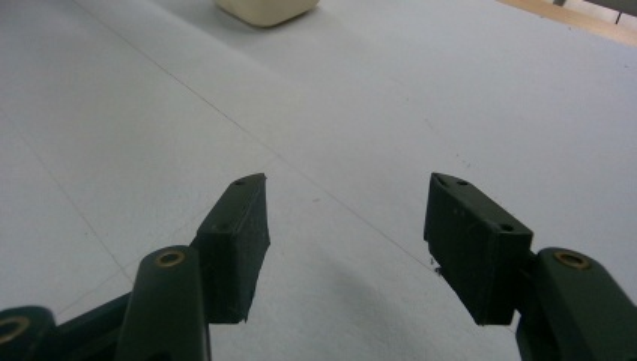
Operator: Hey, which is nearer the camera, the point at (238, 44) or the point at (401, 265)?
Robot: The point at (401, 265) is the nearer one.
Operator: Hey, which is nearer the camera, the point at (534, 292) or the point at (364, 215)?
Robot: The point at (534, 292) is the nearer one.
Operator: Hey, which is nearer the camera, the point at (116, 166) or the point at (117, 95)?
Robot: The point at (116, 166) is the nearer one.
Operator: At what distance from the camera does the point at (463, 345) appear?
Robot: Approximately 12.7 centimetres.
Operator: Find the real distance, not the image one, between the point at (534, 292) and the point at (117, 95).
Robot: approx 23.8 centimetres
